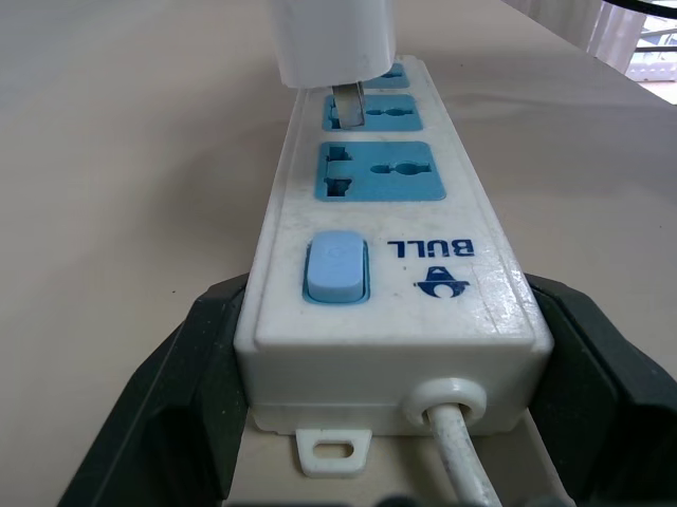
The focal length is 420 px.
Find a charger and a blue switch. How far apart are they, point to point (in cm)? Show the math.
Charger: at (329, 41), depth ≈ 7.3 cm
Blue switch: at (335, 266), depth ≈ 7.8 cm
Offset in the image plane ≈ 4.0 cm
Depth offset = 7.8 - 7.3 = 0.5 cm
Straight-line distance = √(offset in the image plane² + depth offset²) = √(4.0² + 0.5²) = 4.0 cm
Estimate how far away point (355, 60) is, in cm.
7.7
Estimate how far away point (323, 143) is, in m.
0.119
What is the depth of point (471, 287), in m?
0.078
